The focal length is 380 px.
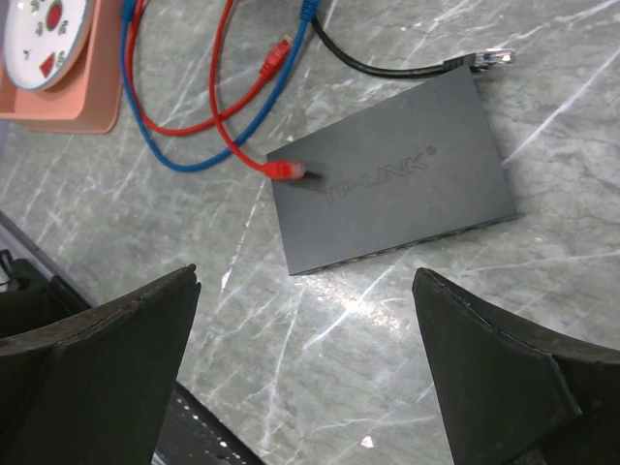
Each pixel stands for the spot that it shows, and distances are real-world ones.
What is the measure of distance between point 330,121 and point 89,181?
0.34 meters

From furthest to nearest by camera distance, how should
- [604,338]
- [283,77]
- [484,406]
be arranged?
[283,77], [604,338], [484,406]

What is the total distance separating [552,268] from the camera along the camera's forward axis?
0.23m

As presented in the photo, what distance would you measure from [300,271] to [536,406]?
222 mm

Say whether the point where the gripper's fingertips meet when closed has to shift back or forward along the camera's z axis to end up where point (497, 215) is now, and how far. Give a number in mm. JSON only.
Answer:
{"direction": "forward", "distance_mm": 72}

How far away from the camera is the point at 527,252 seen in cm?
23.4

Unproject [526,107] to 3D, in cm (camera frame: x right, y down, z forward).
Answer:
(13.3, -7.8, 24.0)

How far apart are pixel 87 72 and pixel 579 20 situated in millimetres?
459

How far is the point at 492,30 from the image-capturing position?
0.25 m

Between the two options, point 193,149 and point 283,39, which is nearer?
point 283,39

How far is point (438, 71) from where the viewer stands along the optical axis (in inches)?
10.21

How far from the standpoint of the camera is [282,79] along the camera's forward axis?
1.068ft

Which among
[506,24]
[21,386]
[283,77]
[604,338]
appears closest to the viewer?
[21,386]

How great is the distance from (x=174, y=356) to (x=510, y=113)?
239 mm

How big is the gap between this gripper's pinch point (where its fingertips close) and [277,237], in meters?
0.18

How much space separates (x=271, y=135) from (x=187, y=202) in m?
0.12

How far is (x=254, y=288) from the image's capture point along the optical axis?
13.09 inches

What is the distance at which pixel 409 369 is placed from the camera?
10.35 inches

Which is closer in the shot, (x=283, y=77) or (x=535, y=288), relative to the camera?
(x=535, y=288)

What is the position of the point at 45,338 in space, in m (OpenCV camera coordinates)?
(-0.057, 0.023, 0.079)

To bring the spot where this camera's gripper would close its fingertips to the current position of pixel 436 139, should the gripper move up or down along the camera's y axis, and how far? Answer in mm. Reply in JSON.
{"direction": "up", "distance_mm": 76}

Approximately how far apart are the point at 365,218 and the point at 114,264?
1.043ft

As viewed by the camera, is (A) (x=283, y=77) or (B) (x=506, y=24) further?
(A) (x=283, y=77)

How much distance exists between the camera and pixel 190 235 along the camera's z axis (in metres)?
0.38

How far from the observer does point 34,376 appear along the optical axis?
2.59 inches

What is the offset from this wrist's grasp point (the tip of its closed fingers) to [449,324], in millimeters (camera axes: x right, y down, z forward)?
(44, 8, -40)

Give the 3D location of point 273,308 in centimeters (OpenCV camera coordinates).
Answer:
(-3.7, 6.6, 32.1)
